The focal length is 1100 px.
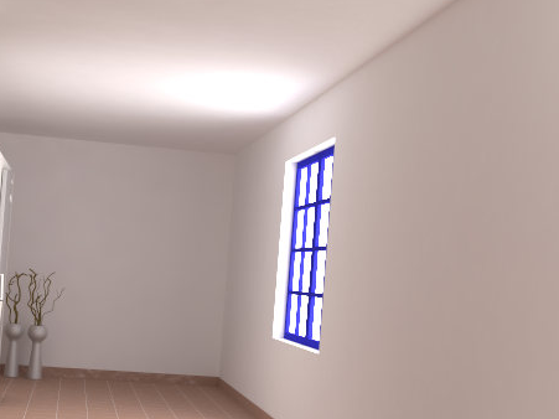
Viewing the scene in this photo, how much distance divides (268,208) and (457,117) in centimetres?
477

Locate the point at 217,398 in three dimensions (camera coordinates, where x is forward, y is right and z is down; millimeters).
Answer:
(10506, -598, 1823)

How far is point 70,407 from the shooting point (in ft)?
29.5

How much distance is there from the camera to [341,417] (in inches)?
254

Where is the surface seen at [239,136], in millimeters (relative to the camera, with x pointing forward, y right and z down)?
(10401, -374, -677)

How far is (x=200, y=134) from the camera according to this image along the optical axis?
1043 centimetres

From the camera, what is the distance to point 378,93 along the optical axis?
248 inches

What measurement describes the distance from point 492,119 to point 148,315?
766 cm

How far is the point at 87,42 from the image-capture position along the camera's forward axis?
6.64 metres

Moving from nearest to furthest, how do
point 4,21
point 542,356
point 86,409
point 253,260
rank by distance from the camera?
point 542,356, point 4,21, point 86,409, point 253,260

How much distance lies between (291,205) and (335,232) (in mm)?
1941

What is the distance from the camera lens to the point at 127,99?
28.5 feet

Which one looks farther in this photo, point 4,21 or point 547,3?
point 4,21

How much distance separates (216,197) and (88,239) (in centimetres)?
143

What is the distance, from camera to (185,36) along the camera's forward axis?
6.27 m

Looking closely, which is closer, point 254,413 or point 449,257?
point 449,257

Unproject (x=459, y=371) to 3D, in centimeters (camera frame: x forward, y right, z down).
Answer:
(459, 76, 68)

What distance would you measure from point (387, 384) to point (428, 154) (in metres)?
1.21

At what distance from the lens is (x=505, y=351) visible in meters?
4.13

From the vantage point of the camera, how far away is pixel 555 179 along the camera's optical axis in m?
3.84

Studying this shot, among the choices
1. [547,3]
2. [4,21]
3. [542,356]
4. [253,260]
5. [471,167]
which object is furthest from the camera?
[253,260]

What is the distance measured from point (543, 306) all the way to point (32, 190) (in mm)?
8455

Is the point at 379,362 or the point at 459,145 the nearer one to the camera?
the point at 459,145
